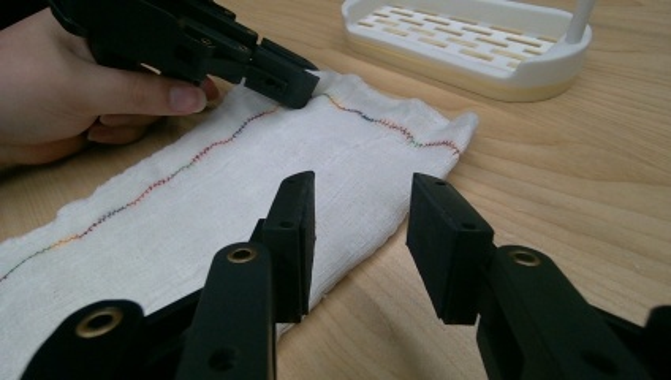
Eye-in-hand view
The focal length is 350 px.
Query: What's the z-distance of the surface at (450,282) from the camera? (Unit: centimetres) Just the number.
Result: 7.7
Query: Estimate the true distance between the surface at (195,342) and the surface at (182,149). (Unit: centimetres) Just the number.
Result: 18.0
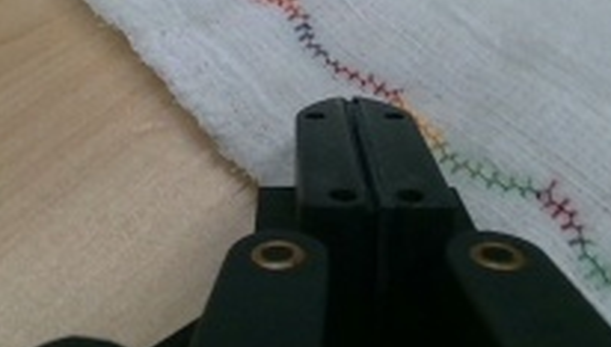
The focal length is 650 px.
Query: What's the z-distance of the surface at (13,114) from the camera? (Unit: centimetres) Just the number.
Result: 12.7
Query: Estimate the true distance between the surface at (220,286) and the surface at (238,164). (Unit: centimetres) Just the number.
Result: 4.2
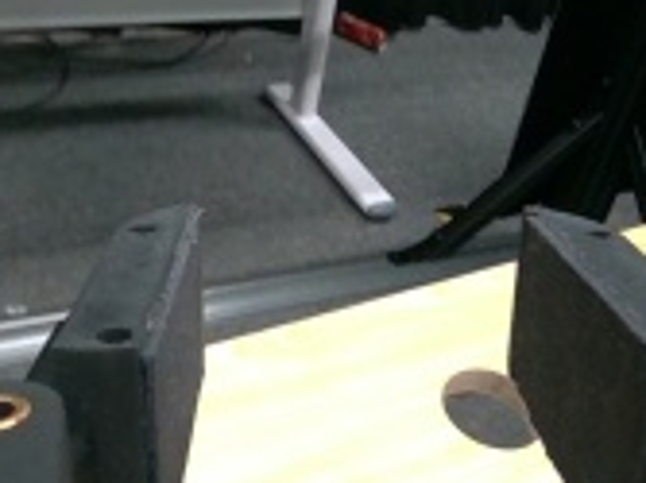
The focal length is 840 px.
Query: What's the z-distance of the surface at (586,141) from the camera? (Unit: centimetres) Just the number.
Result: 146.8
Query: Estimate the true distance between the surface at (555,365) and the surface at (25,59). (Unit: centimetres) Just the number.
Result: 197.5
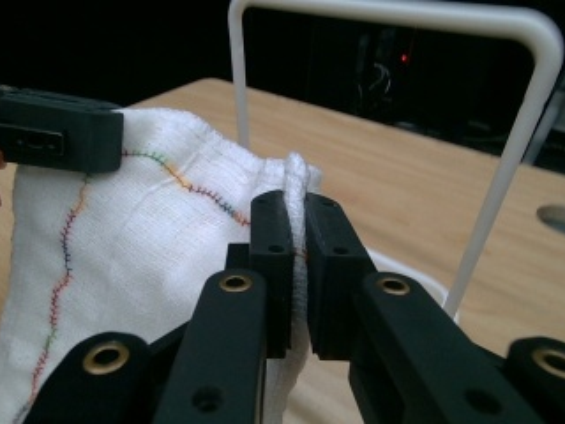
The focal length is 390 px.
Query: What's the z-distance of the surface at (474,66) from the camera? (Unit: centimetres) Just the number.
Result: 145.4
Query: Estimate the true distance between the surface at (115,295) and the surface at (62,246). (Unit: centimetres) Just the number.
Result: 3.4
